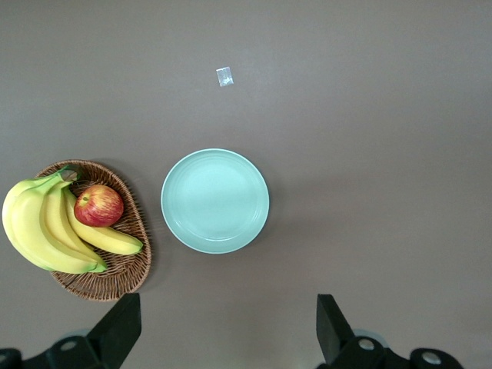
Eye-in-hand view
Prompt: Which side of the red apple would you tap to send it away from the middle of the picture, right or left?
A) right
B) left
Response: A

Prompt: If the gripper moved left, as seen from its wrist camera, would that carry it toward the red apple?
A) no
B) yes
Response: B

